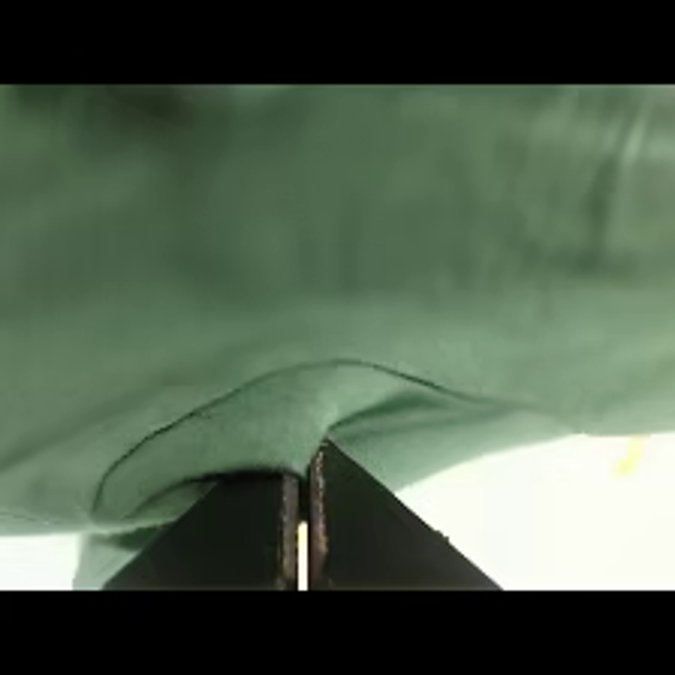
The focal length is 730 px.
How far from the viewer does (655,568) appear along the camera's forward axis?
0.621m

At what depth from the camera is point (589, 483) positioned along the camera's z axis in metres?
0.496

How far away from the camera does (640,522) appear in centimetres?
56.9

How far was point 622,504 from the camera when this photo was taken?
538mm
